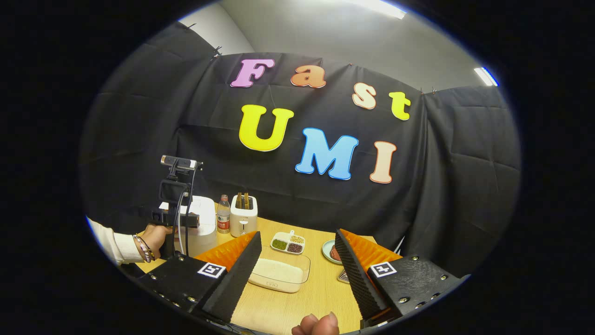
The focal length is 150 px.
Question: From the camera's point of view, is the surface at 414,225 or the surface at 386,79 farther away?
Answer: surface at 386,79

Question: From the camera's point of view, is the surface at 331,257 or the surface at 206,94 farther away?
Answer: surface at 206,94

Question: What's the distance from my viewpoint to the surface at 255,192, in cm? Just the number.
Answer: 88.1

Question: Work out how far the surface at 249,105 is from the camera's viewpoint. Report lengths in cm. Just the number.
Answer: 78.9

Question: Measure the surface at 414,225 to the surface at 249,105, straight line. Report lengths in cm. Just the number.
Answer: 136.4

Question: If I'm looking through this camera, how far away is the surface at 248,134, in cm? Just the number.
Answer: 81.9

